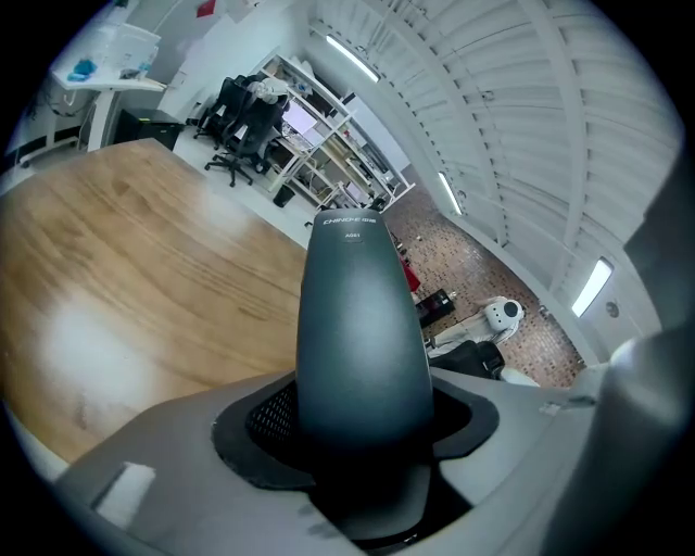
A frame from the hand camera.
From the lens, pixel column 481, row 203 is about 2.5 metres away.
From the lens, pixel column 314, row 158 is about 2.5 metres away.
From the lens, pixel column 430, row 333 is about 2.8 metres away.
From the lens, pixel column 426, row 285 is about 3.3 metres away.
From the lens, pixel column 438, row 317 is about 2.8 metres away.
